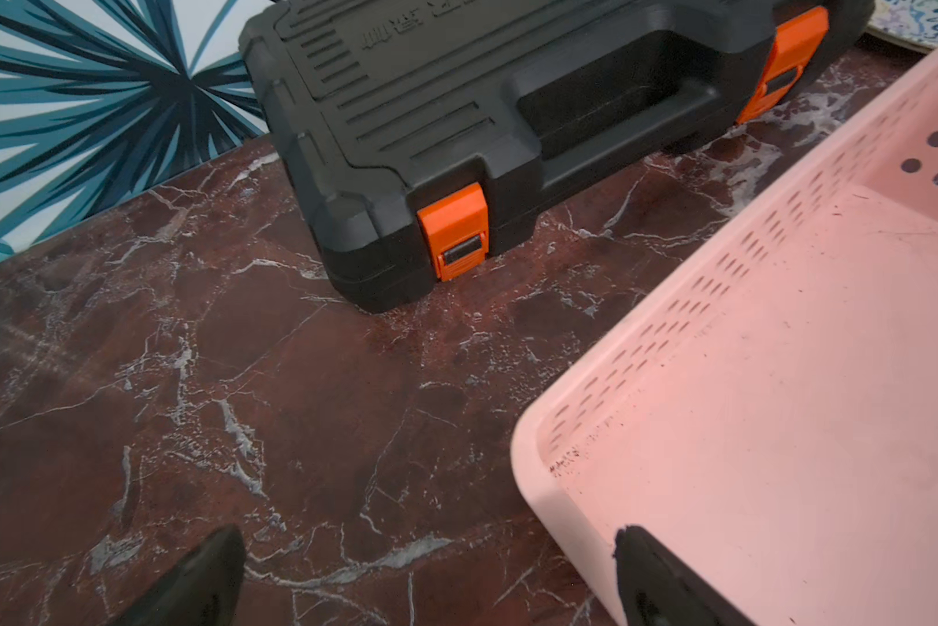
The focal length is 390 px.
To get my fingers lined up with the pink perforated plastic basket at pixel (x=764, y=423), which way and how far do I move sideways?
a: left: 6.4 in
b: right: 6.4 in
=> b
The black plastic case at pixel (x=429, y=86) is how far from the camera?
a: 18.1 in
b: 9.2 in
=> b
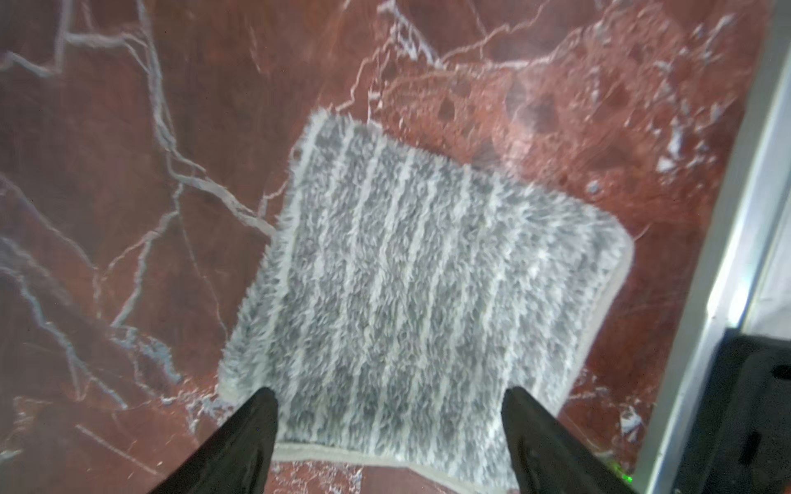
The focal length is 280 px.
To get my fingers lined up with the grey cloth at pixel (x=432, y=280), which way and how far do I move sideways, in inches?
=> right: 0.7 in
The grey cloth is how far from the camera?
a: 4.7 in
b: 14.5 in
c: 8.2 in
=> a
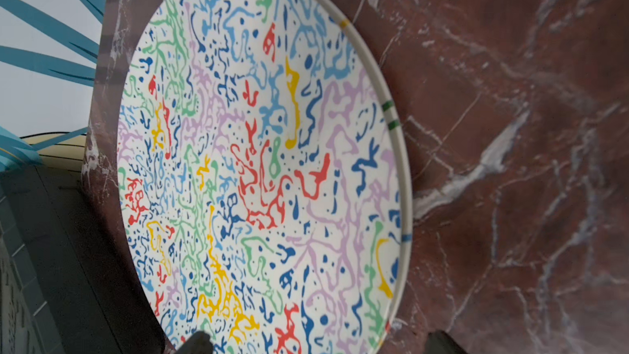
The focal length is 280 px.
To get my fingers lined up with the plate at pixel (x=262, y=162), which way and how far do I move sideways?
a: right: 1.3 in
b: left: 1.3 in
=> b
The plate is how far from the camera?
a: 1.7 in
b: 4.1 in
c: 2.6 in
d: 6.4 in
=> d
